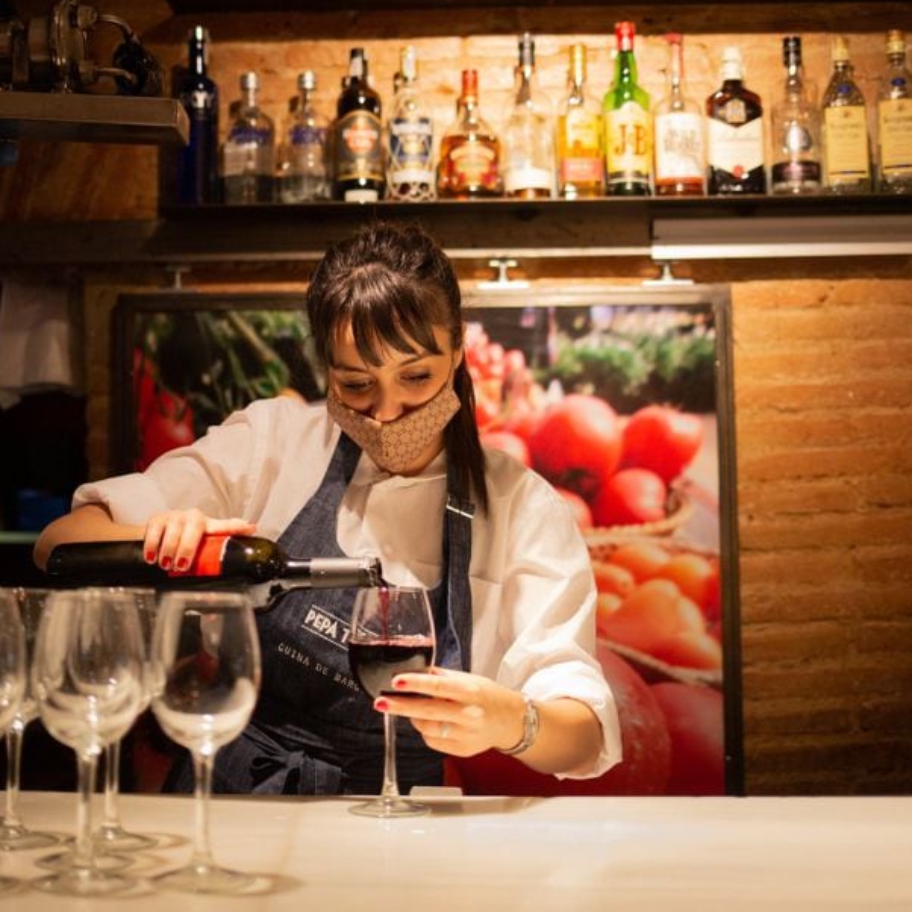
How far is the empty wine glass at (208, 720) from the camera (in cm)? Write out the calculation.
Opposite edges: (206, 592), (214, 893)
Actual size: about 23.6 cm
Size in the image = sqrt((214 - 206)^2 + (893 - 592)^2) = 301 px
Focal length: about 1330 px
Depth = focal length * actual size / size in the image = 1330 * 23.6 / 301 = 104.3 cm
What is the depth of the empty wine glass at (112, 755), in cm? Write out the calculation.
Opposite edges: (130, 589), (129, 852)
Actual size: about 22.8 cm
Size in the image = sqrt((130 - 129)^2 + (852 - 589)^2) = 263 px
Depth = focal length * actual size / size in the image = 1330 * 22.8 / 263 = 115.3 cm
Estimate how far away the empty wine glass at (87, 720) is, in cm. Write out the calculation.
Opposite edges: (91, 589), (91, 896)
Actual size: about 24.1 cm
Size in the image = 896 - 589 = 307 px
Depth = focal length * actual size / size in the image = 1330 * 24.1 / 307 = 104.4 cm
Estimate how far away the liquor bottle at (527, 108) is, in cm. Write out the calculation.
Opposite edges: (527, 32), (530, 199)
Actual size: about 36.9 cm
Size in the image = sqrt((530 - 527)^2 + (199 - 32)^2) = 167 px
Depth = focal length * actual size / size in the image = 1330 * 36.9 / 167 = 293.9 cm
